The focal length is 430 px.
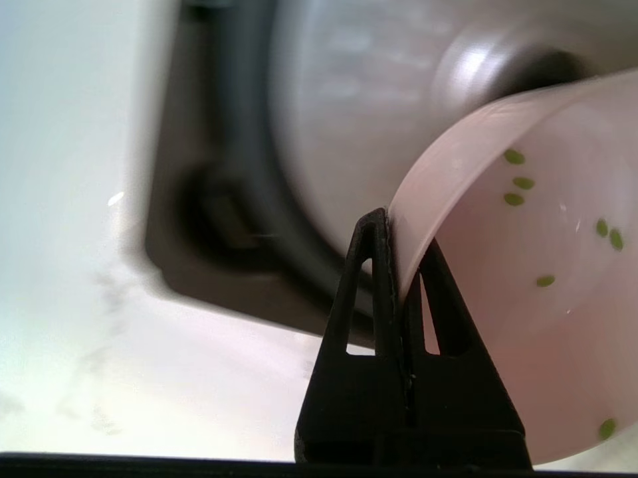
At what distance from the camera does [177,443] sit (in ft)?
1.628

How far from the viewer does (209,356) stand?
1.411 ft

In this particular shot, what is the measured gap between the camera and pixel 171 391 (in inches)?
18.15

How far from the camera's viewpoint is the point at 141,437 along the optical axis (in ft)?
1.646

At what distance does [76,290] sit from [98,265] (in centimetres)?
4.4

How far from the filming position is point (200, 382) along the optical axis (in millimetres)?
447

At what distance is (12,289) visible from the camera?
1.488ft

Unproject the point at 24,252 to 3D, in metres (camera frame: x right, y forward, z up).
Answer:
(-0.282, 0.432, -0.013)

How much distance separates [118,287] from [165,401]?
13.9cm

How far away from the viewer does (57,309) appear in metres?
0.452

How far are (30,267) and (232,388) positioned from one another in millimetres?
229

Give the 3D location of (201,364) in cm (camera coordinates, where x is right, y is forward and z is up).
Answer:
(-11.6, 43.7, -12.6)

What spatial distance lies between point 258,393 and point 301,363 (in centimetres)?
6.5

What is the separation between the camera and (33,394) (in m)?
0.508
